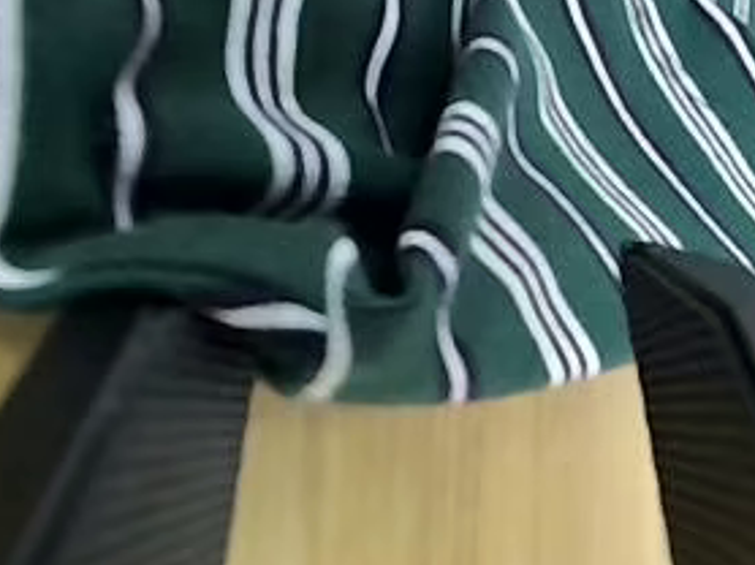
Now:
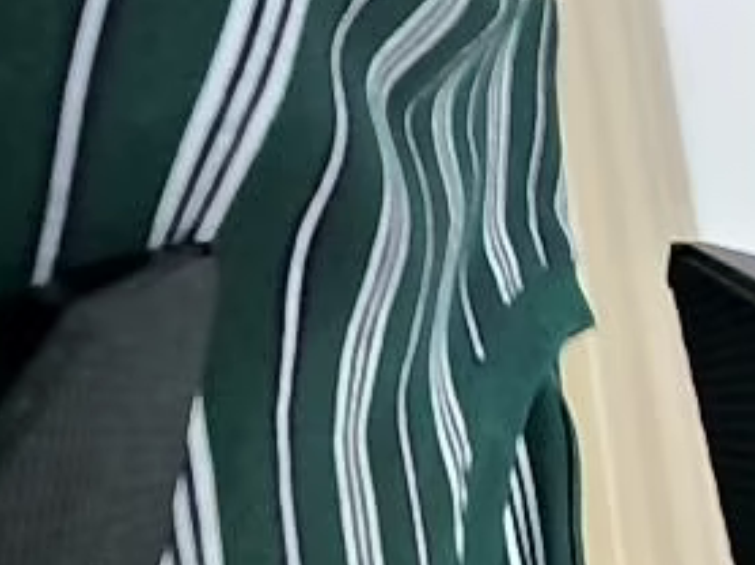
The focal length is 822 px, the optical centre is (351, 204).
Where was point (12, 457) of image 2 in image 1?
on the gripper
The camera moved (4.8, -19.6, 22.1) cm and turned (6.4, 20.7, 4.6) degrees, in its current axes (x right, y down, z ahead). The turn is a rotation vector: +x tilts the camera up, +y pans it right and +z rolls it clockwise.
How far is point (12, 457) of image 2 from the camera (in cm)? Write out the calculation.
Match in image 1: it moves with the camera, so can't triangulate
Estimated depth ≈ 5.9 cm
